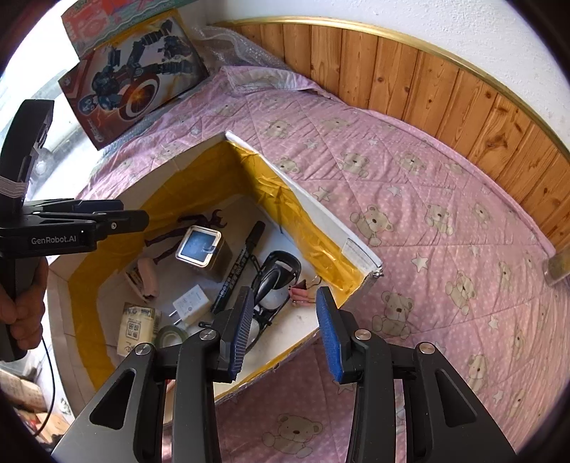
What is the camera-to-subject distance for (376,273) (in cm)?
13.8

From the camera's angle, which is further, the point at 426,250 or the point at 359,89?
the point at 359,89

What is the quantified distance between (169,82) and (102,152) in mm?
301

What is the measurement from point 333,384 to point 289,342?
2.77 inches

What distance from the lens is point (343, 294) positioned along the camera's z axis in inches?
8.51

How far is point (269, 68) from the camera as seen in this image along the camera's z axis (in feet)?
1.57

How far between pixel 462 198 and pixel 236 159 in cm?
40.5

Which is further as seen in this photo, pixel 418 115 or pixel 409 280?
pixel 418 115

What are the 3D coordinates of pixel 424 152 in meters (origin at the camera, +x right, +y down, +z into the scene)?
(0.303, -0.178, 0.372)

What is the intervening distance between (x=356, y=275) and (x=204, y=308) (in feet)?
0.56

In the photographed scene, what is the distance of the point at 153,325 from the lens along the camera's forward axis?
8.60 inches

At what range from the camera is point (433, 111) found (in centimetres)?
33.4

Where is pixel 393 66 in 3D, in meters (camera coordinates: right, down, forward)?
(0.240, -0.366, 0.320)

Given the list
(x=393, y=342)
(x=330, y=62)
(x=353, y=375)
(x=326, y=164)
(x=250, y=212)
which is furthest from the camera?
(x=330, y=62)

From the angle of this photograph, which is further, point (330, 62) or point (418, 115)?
point (330, 62)

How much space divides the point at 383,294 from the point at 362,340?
7.83 inches

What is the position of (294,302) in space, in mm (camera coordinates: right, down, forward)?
(14, 75, 242)

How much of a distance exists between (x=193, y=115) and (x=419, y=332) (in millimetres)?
647

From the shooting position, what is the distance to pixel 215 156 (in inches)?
9.75

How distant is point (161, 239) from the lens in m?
0.27

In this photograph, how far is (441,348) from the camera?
0.20 meters

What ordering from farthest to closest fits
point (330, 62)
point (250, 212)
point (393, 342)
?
point (330, 62), point (250, 212), point (393, 342)

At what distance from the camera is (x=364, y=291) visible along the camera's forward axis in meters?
0.14
